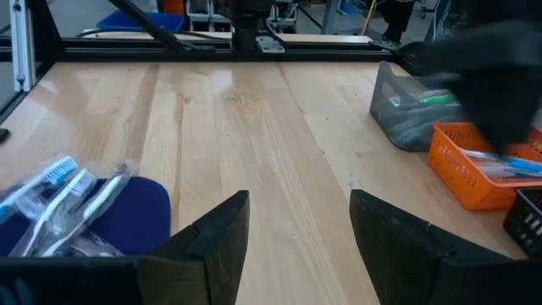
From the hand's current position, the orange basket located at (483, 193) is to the right.
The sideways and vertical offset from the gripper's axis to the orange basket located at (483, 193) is 21.5 centimetres right and 8.6 centimetres down.
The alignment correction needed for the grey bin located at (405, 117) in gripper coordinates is 17.4 centimetres right and 3.0 centimetres down.
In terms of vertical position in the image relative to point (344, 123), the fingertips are further down.
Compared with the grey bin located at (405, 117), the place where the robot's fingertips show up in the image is lower.
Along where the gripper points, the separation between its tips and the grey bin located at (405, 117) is 27.8 centimetres.
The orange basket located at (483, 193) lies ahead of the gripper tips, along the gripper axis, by 16.1 centimetres.
